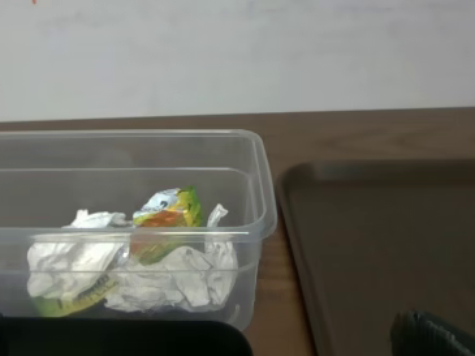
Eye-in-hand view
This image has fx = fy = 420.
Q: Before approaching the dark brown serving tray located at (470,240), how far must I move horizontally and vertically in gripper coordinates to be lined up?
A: You'd move 9.2 inches to the right and 5.3 inches down.
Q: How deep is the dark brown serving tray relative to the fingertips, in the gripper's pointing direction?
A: The dark brown serving tray is 9.1 inches ahead.
